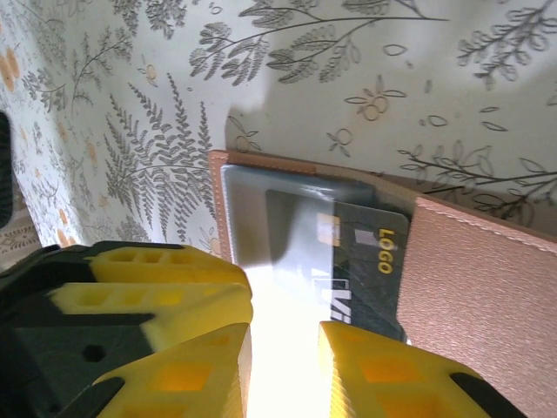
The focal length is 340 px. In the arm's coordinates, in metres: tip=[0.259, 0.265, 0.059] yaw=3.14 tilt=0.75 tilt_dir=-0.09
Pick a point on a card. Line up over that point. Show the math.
Card: at (365, 252)
Going straight down, the gripper lands at: (358, 278)
Offset right in the picture ≈ 0.002 m
Offset up in the picture ≈ 0.011 m
Picture right, in the arm's axes = (cos(yaw), sin(yaw)) = (cos(3.14), sin(3.14)) = (-1.000, 0.002)
Picture up, in the arm's axes = (-sin(yaw), cos(yaw)) = (-0.002, -1.000)
Move = offset right × picture right + offset up × picture up = 0.002 × (-1.000, 0.002) + 0.011 × (-0.002, -1.000) = (-0.002, -0.011) m
Goal = tip + move = (0.259, 0.265) + (-0.002, -0.011) = (0.257, 0.254) m
Distance to move = √((-0.002)² + (-0.011)²) = 0.011 m
Lined up before moving (within 0.02 m)? 0.011 < 0.02, so yes
